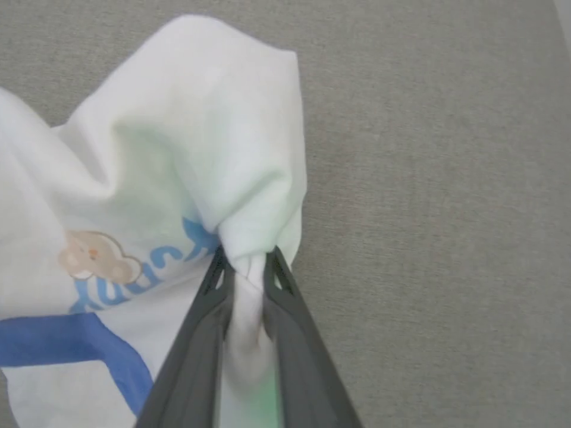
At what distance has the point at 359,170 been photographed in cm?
18.6

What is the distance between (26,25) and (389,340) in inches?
12.44

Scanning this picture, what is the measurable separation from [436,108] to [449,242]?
8.8 cm

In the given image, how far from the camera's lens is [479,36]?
8.74 inches

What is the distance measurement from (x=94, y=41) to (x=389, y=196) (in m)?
0.220

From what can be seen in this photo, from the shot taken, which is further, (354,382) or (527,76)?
(527,76)

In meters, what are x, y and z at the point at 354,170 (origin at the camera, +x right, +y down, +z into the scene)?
(0.041, -0.027, 0.185)

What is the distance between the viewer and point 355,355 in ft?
0.543

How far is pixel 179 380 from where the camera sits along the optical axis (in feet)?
0.178

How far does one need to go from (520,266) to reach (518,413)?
0.081m

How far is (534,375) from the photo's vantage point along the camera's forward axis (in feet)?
0.571

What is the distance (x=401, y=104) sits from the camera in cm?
19.9

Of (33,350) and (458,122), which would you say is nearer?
(33,350)

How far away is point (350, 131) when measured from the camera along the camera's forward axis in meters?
0.190

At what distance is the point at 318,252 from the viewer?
0.173m

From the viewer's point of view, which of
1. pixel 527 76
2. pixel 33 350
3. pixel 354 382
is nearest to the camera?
pixel 33 350

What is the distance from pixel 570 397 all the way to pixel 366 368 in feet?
0.396

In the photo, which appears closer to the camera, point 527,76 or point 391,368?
point 391,368

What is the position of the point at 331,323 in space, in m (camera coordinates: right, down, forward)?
(0.025, 0.061, 0.167)

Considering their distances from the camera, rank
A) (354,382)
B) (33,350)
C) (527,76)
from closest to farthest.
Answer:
(33,350) < (354,382) < (527,76)

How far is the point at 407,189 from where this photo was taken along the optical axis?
186mm

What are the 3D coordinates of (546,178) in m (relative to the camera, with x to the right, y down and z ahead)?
(0.165, -0.022, 0.199)

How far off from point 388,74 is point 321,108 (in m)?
0.054
